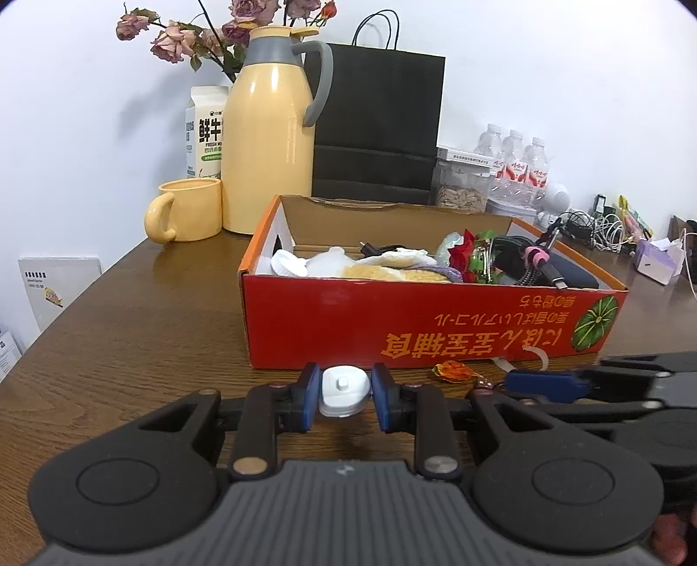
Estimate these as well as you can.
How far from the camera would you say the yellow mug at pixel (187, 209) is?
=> 40 cm
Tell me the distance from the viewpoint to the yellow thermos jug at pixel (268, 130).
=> 39 cm
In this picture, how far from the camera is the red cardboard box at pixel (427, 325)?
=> 20 cm
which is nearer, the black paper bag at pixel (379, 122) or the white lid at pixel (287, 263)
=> the white lid
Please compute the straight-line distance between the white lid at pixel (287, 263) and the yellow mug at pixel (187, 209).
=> 24 cm
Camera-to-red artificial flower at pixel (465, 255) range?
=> 26 cm
